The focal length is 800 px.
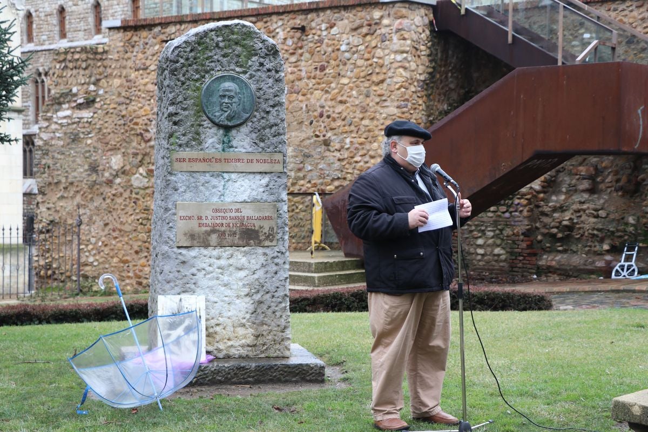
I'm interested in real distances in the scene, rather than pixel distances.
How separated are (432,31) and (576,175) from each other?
3939 mm

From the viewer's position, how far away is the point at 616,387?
602 cm

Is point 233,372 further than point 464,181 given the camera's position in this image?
No

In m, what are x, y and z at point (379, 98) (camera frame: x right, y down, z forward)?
(1.09, -2.30, 15.72)

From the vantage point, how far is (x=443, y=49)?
1598 centimetres

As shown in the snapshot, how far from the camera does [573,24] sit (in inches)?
505

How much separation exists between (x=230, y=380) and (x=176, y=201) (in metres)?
1.52

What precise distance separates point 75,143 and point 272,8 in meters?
5.73

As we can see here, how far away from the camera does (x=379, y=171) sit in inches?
206

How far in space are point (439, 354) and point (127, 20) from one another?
1482 centimetres

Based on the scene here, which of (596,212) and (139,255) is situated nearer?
(596,212)

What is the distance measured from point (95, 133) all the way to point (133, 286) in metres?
3.65

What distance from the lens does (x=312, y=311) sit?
1170cm

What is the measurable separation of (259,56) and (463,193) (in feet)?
20.8

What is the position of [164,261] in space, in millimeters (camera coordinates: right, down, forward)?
(-1291, 366, 6520)

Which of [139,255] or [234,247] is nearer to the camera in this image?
[234,247]

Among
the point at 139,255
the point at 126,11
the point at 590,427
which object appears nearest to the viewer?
the point at 590,427

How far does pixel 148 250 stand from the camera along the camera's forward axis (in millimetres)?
17734

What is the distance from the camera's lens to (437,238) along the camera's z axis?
203 inches

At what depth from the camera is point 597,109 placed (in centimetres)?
1150

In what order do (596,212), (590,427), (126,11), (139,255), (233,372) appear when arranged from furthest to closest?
(126,11) > (139,255) > (596,212) > (233,372) > (590,427)

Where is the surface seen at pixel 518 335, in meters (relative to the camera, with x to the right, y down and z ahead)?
(2.07, 1.28, 8.57)

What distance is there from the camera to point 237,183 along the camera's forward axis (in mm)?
6637
